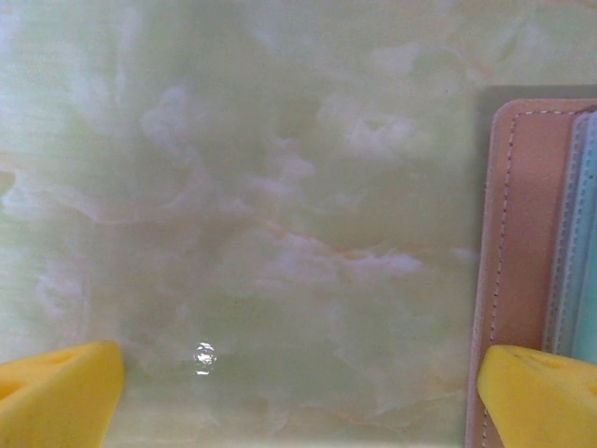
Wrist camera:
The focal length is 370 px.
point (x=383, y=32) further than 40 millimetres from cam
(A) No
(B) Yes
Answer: B
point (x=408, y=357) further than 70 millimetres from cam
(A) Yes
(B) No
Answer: A
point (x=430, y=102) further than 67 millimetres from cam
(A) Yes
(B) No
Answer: A
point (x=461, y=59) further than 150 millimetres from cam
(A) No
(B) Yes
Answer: A
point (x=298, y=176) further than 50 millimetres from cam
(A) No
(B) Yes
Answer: B
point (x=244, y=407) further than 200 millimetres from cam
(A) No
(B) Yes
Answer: A
